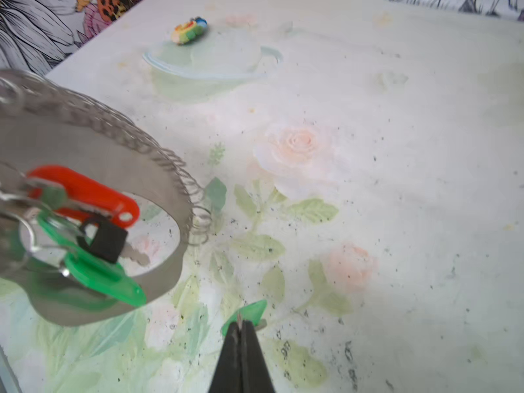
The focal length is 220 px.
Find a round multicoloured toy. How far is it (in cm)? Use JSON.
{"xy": [191, 30], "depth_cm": 40.3}
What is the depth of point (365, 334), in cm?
18.9
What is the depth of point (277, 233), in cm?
23.8
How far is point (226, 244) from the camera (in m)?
0.242
